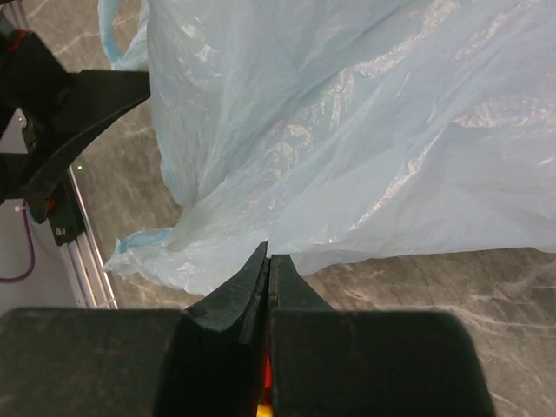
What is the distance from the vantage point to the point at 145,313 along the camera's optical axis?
34 millimetres

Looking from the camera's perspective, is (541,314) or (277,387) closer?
(277,387)

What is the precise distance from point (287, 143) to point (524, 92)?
15.1 cm

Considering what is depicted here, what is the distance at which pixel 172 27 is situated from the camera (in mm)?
229

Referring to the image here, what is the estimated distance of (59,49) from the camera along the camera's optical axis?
1.537ft

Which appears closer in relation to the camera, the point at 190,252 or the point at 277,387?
the point at 277,387

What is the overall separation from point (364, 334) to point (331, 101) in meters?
0.234

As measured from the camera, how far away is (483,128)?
7.90 inches

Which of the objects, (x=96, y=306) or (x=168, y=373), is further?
(x=96, y=306)

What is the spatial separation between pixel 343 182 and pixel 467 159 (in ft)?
0.255

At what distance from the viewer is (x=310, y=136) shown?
0.833ft

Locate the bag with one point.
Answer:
(347,130)

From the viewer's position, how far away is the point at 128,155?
0.405 m

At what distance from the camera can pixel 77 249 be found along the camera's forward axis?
47.9 cm

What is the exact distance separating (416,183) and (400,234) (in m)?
0.034

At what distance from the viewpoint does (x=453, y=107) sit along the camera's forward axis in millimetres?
207

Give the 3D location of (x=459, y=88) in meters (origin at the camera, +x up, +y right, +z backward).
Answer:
(0.073, 0.107, -0.207)

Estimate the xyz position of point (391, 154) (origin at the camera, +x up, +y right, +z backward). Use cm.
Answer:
(3.4, 6.9, -22.2)
